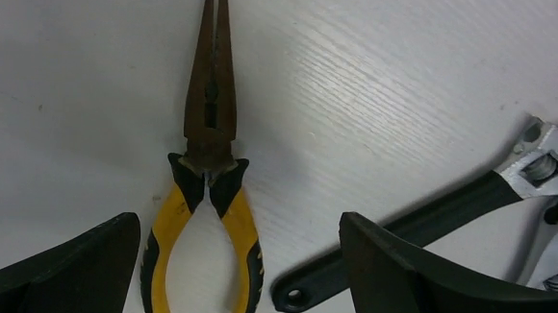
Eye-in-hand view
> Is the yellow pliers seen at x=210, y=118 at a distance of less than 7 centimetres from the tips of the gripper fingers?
Yes.
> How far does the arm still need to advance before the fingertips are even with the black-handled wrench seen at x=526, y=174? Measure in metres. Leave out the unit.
0.031
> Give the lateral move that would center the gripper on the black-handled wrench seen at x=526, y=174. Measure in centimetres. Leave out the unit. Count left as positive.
-13.6
